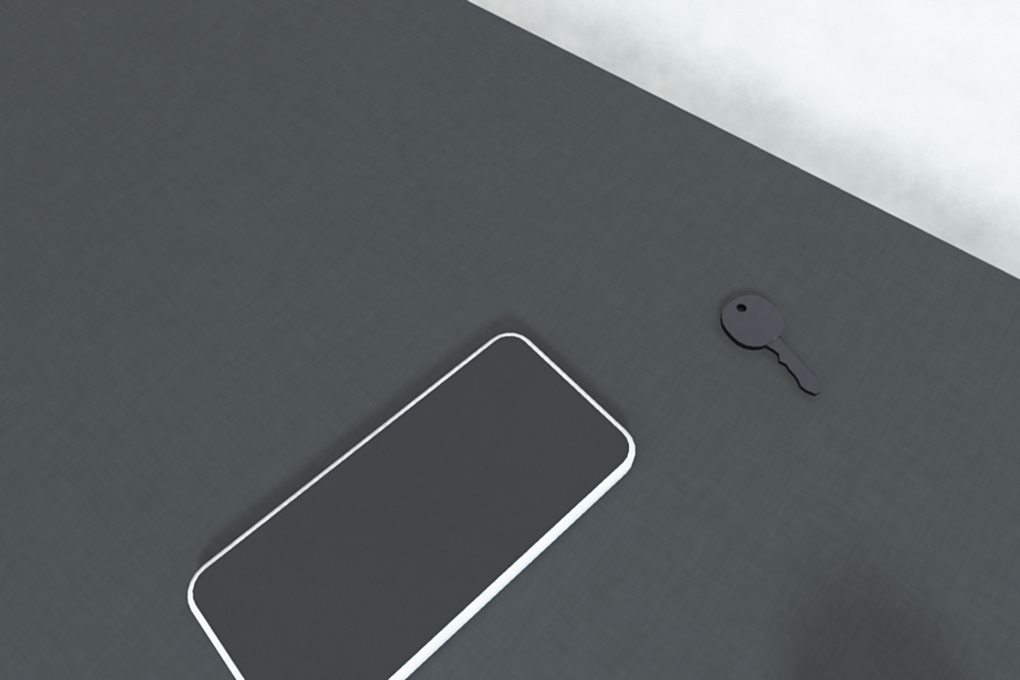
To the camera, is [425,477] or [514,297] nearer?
[425,477]

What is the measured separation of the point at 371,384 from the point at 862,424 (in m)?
0.18

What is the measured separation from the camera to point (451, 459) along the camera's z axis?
263 mm

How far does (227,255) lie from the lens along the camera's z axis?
322 mm

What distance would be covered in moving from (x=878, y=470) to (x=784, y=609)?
0.06 meters

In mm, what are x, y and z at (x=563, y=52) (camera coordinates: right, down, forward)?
(27, -147, 381)

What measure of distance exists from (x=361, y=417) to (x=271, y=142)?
0.15 metres

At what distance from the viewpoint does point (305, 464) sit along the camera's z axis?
0.27 m

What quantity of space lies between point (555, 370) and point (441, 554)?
7.9 centimetres

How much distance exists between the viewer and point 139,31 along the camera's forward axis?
1.309 feet

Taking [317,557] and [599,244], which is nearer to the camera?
[317,557]

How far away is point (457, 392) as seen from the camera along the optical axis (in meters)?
0.28

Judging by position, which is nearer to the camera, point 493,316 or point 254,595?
point 254,595

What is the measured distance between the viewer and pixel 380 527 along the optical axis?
25.2 centimetres

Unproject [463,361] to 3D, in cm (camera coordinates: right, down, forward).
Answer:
(-1.8, 0.8, 28.4)

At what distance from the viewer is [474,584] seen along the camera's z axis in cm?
24.1

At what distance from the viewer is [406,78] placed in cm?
37.5
